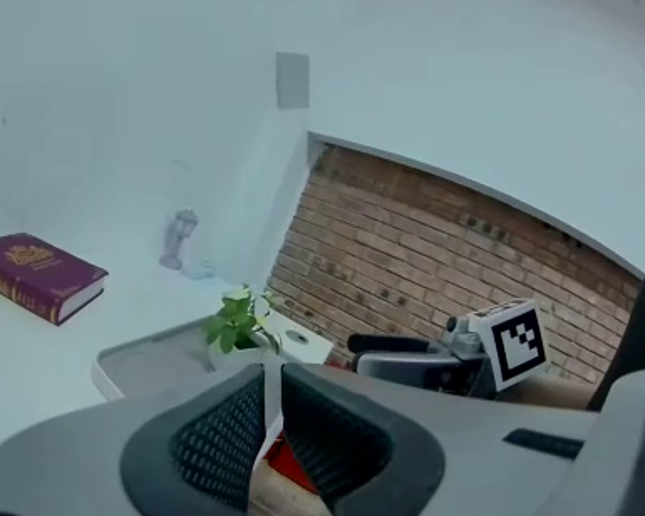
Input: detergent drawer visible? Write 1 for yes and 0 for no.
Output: 0
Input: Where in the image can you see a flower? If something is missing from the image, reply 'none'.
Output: (237,320)
